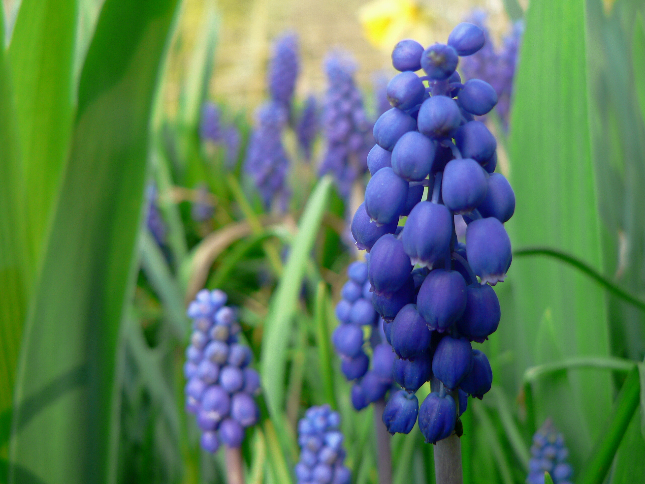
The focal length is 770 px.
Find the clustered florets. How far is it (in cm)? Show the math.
Pixel: (429, 242)
Endpoints: (435, 45), (435, 439)
Apparent size = 439 − 45 = 394 px
True size ≈ 4.9 cm
Depth = focal length × true size ÷ apparent size = 770 × 4.9 ÷ 394 = 9.6 cm
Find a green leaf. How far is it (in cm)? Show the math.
Pixel: (290, 298)
Endpoints: (271, 414), (321, 178)
Apparent size = √((321 − 271)² + (414 − 178)²) = 241 px
True size ≈ 5.4 cm
Depth = focal length × true size ÷ apparent size = 770 × 5.4 ÷ 241 = 17.3 cm
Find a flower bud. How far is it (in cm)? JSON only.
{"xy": [427, 234], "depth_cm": 9.1}
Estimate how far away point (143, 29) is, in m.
0.133
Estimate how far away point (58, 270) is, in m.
0.137
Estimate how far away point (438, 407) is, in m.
0.094
